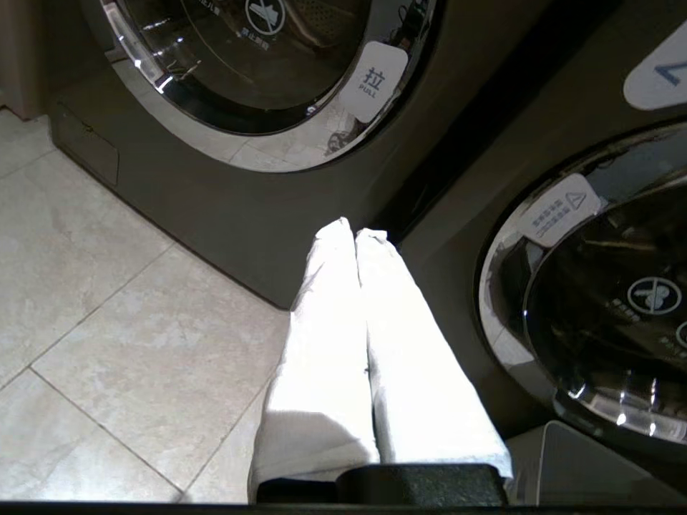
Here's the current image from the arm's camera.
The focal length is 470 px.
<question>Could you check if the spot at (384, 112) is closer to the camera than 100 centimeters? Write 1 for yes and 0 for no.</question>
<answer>1</answer>
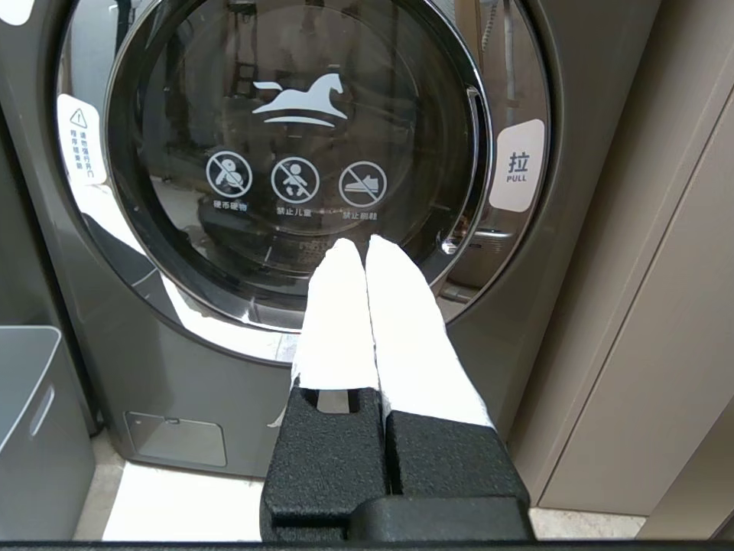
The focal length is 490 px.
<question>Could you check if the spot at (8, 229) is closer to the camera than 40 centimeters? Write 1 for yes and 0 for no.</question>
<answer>0</answer>
